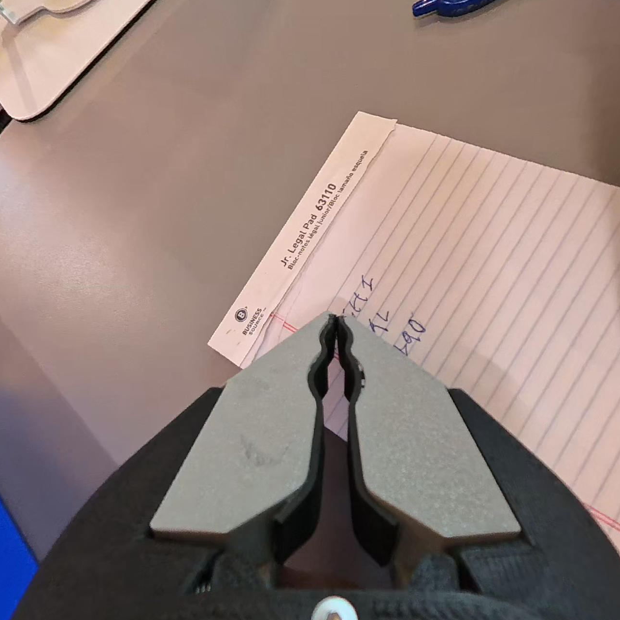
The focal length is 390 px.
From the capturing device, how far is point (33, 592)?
55mm

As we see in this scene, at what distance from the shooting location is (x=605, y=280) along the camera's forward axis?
5.02 inches

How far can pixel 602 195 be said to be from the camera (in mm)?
138

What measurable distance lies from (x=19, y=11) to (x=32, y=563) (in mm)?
395

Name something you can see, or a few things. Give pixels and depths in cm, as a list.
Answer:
- white lined notepad [527,280]: 13.7 cm
- white flat stand [101,4]: 31.2 cm

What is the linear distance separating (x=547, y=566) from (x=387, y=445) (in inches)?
1.30

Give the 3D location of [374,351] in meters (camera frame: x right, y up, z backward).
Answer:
(0.019, -0.013, -0.108)

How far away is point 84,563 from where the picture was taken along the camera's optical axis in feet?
0.19

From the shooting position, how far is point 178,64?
0.857 ft

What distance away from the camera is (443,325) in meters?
0.14

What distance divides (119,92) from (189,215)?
121mm

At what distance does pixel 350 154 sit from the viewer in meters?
0.19

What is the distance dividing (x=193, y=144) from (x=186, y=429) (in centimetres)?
19.0

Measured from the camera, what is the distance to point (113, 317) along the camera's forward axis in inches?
8.21

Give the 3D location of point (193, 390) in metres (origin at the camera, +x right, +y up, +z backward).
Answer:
(-0.051, -0.038, -0.175)
